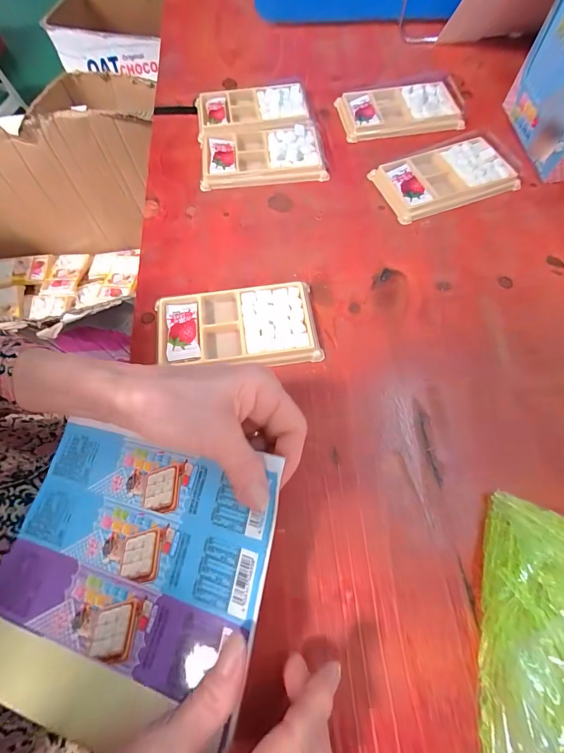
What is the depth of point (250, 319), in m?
0.28
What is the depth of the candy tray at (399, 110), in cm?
39.5
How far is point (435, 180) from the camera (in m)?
0.34
